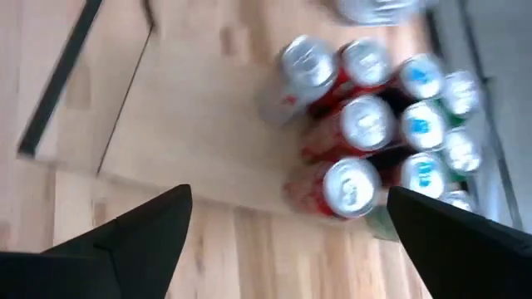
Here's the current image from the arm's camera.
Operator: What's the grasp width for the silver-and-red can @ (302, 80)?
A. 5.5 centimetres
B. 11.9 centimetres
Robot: A
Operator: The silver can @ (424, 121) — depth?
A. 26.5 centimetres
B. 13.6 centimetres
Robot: A
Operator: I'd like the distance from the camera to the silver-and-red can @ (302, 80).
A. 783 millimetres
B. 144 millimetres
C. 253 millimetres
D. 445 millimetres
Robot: C
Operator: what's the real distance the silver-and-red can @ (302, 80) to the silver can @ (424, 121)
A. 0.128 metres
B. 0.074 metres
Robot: A
